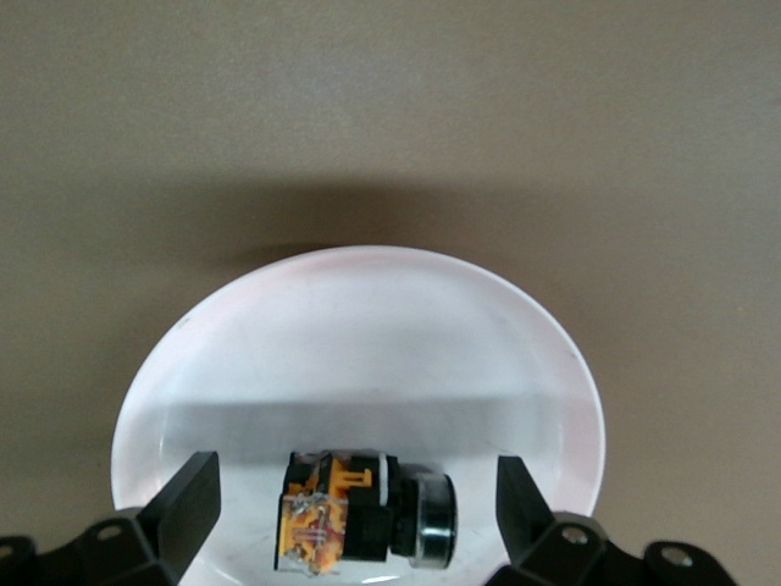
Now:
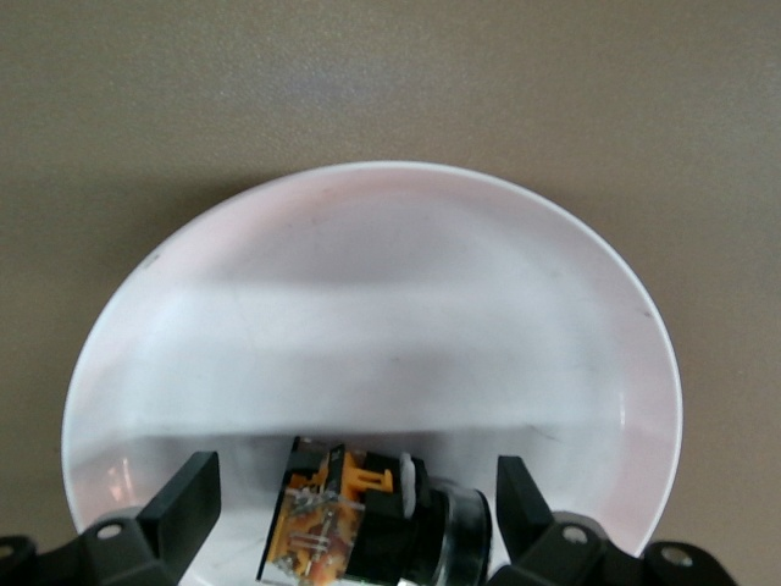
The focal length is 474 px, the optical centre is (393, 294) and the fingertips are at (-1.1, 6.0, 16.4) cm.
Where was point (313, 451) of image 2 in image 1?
[305, 462]
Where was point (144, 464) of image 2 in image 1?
[170, 461]
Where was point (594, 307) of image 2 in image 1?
[532, 344]
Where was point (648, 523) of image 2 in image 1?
[591, 493]
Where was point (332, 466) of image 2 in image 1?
[321, 473]
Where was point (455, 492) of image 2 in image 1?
[425, 478]
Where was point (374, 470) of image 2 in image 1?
[356, 471]
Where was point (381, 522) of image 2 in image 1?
[367, 513]
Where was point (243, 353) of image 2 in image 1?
[252, 386]
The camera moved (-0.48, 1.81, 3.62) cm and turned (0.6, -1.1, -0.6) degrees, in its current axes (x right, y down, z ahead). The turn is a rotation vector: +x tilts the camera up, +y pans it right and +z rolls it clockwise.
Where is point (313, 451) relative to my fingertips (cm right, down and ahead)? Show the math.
In image 1: (305, 462)
Lens distortion: small
With the camera's turn undone = (305, 462) rotated by (-0.6, 1.1, 0.6) degrees = (312, 466)
Disparity in y = 466 - 451 = 15 px
Pixels from centre = 466 - 294 = 172 px
Depth = (focal length * move down - pixels from centre * move ahead) / disparity = (474 * 1.81 - 172 * 3.62) / 15 = (857.94 - 622.64) / 15 = 235.3 / 15 = 15.7 cm
Right of the camera = (x - centre x) * depth / focal length = (313 - 393) * 15.7 / 474 = -2.6 cm
Down from the camera = (y - centre y) * depth / focal length = (451 - 294) * 15.7 / 474 = 5.2 cm
From the fingertips = (right, down, depth) - fingertips = (-2.6, 5.2, 15.7) - (-1.1, 6.0, 16.4) = (-1.5, -0.8, -0.7) cm
If I closed now, would that point be between the fingertips? yes
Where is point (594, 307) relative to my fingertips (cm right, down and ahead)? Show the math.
In image 1: (532, 344)
Lens distortion: small
With the camera's turn undone = (532, 344) rotated by (-0.6, 1.1, 0.6) degrees = (542, 351)
Disparity in x = 542 - 594 = -52 px
Pixels from centre = 542 - 393 = 149 px
Depth = (focal length * move right - pixels from centre * move ahead) / disparity = (474 * (-0.48) - 149 * 3.62) / (-52) = (-227.52 - 539.38) / (-52) = -766.9 / (-52) = 14.7 cm
Right of the camera = (x - centre x) * depth / focal length = (594 - 393) * 14.7 / 474 = 6.2 cm
Down from the camera = (y - centre y) * depth / focal length = (307 - 294) * 14.7 / 474 = 0.4 cm
From the fingertips = (right, down, depth) - fingertips = (6.2, 0.4, 14.7) - (-1.1, 6.0, 16.4) = (7.3, -5.6, -1.7) cm
If I closed now, would that point be between the fingertips? no
